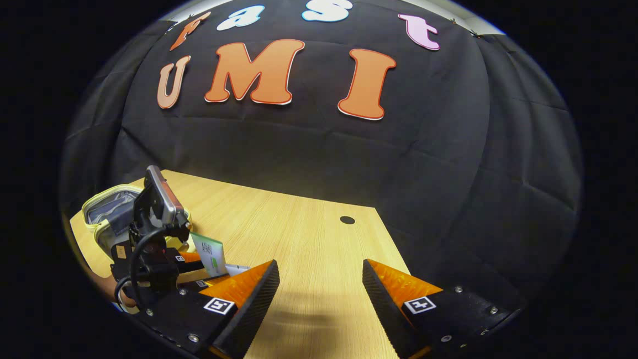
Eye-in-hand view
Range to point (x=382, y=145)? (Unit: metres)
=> 0.566 m
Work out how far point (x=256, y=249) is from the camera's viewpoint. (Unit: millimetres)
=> 367 mm
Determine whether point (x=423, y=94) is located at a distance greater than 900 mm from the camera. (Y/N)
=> N
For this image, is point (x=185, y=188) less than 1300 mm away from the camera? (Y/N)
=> Y
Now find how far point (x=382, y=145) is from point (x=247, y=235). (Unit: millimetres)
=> 520 mm
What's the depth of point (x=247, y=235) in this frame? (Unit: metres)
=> 0.411 m
